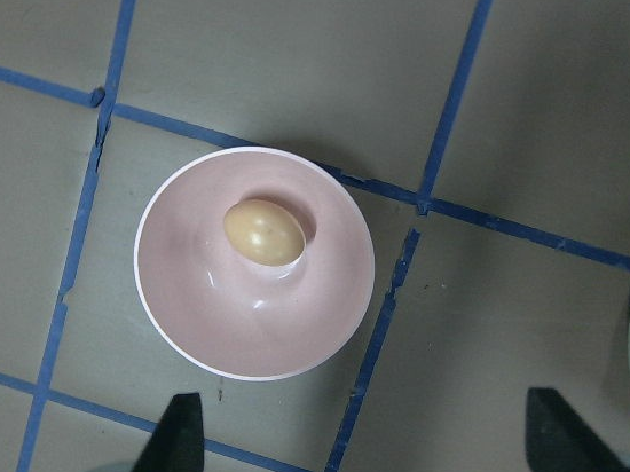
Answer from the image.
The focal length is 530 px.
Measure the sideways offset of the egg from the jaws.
Left by 49 millimetres
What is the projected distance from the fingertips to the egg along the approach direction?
Approx. 181 millimetres
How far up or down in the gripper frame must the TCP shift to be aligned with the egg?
Up by 29 millimetres
